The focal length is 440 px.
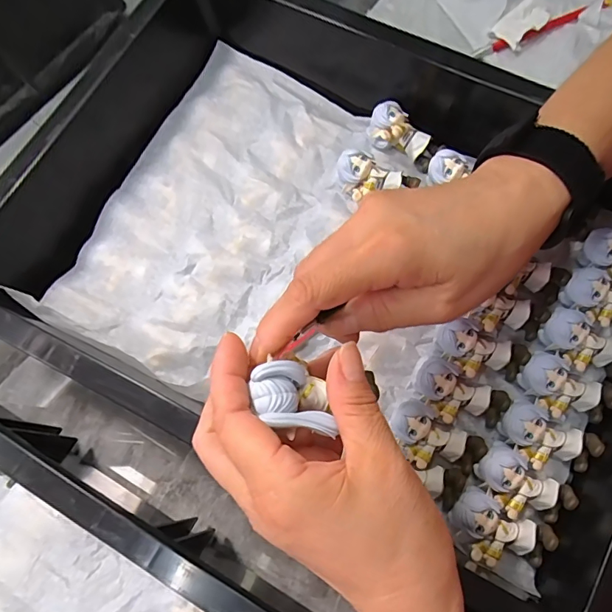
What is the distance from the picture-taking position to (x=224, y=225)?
1.198ft

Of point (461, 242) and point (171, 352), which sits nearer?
point (461, 242)

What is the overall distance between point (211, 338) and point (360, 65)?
25.6cm

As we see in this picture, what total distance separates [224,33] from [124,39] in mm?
88

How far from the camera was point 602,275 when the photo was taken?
27.3cm

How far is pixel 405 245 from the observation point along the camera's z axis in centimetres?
18.0

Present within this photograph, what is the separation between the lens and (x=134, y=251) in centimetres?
36.9

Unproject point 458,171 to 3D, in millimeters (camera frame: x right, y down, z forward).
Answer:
(115, -97, 325)

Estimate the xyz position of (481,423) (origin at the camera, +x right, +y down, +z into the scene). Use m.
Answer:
(0.120, 0.081, 0.276)

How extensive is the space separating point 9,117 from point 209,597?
0.453 metres

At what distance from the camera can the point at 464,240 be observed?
0.603 feet

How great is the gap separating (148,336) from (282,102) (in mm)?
219

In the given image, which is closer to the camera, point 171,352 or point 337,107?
point 171,352

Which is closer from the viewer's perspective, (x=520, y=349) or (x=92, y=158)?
(x=520, y=349)

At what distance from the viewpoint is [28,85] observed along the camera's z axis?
462mm

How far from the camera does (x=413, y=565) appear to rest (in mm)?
143

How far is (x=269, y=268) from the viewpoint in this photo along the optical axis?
0.355 meters

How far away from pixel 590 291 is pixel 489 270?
0.468 feet

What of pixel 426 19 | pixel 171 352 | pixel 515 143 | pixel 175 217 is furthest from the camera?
pixel 426 19

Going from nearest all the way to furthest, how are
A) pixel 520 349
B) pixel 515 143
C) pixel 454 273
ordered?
pixel 454 273 < pixel 515 143 < pixel 520 349

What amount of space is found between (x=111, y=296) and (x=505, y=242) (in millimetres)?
288

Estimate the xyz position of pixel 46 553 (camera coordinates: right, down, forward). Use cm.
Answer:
(-16.1, 15.9, 28.8)

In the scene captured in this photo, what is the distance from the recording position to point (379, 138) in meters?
0.355
